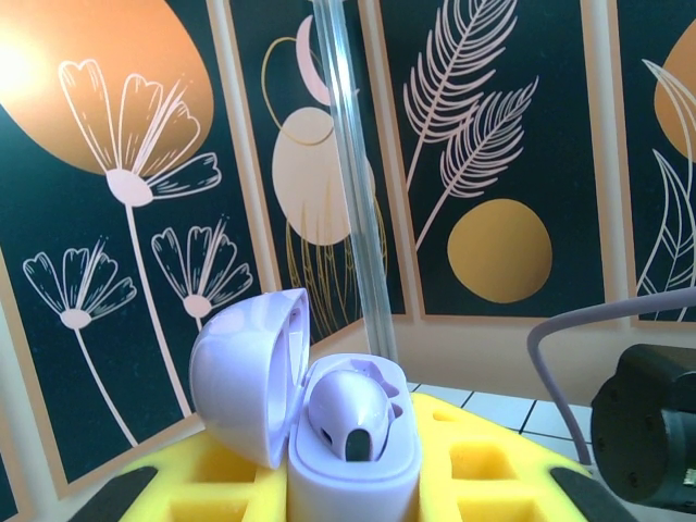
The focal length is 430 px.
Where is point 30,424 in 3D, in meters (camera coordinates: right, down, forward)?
(-0.310, 0.159, 0.419)

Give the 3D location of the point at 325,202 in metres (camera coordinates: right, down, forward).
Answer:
(-0.038, -0.113, 0.803)

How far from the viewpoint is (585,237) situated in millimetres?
651

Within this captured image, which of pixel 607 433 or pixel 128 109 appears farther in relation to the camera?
pixel 128 109

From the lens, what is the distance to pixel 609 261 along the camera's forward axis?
64.0 centimetres

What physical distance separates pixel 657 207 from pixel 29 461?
31.89 inches

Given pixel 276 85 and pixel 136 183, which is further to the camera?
pixel 276 85

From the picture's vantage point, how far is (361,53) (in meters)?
0.80

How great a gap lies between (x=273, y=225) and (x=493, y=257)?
1.237ft

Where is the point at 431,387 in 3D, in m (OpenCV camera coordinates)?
(0.152, 0.222, 0.767)

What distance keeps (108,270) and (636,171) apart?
70.0cm

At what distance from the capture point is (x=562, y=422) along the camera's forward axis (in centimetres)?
59.7

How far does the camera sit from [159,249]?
53.5cm

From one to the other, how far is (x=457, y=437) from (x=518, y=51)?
719 mm

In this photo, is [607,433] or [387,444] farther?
[607,433]

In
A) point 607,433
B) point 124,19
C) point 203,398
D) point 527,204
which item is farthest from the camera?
point 527,204

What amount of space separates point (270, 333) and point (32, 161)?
48.8 centimetres

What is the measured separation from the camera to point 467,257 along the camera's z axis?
76.7cm

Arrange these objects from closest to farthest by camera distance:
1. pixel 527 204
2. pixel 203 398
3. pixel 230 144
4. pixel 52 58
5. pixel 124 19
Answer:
pixel 203 398
pixel 52 58
pixel 124 19
pixel 230 144
pixel 527 204

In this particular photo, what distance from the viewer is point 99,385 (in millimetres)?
470

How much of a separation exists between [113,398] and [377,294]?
517mm

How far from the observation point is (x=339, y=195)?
83.8cm

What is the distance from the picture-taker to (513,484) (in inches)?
2.37
